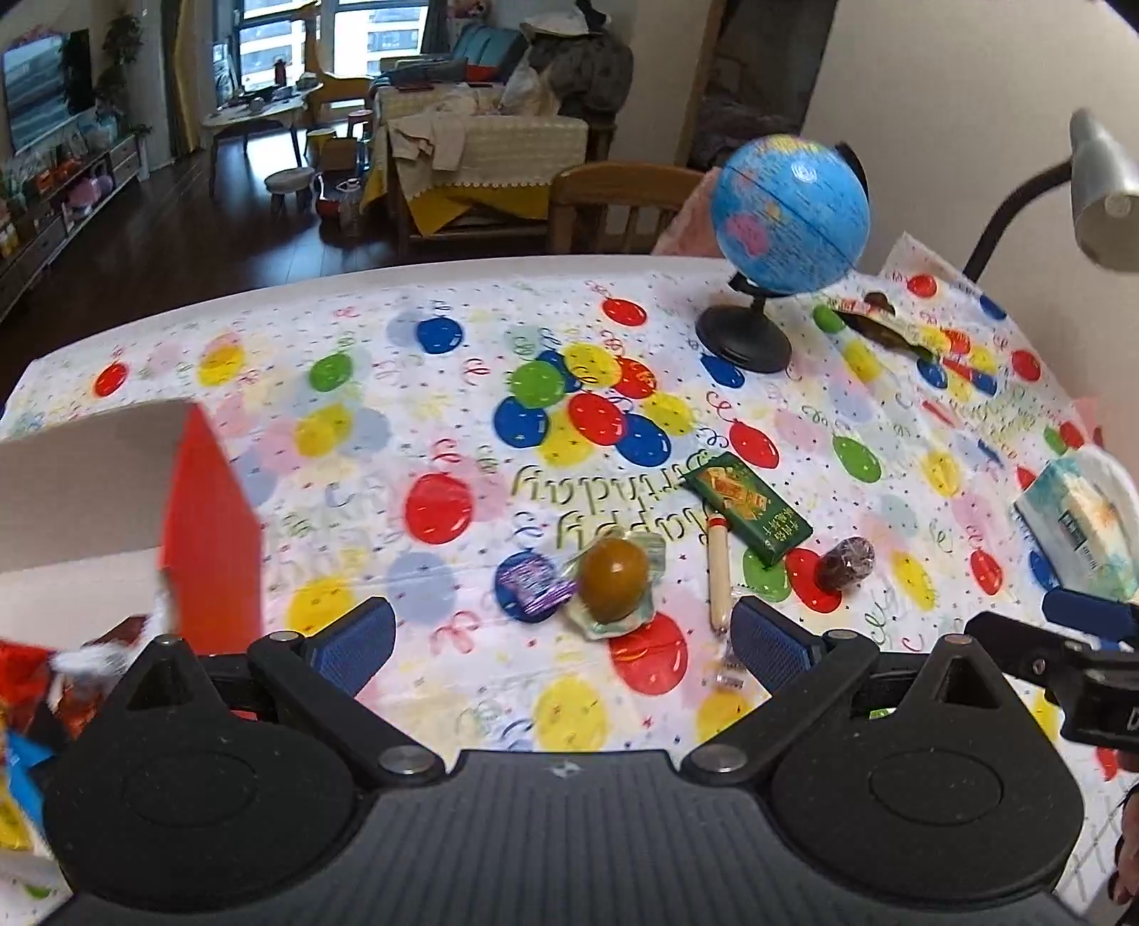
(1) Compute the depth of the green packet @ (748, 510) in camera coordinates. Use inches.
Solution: 13.1 inches
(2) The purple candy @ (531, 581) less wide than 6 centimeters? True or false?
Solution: True
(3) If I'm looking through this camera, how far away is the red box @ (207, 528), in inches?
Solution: 7.9 inches
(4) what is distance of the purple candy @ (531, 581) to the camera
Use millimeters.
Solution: 294 millimeters
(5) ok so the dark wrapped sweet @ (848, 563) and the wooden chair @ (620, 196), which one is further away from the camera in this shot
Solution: The wooden chair
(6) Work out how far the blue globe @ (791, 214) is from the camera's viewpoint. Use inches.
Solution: 13.2 inches
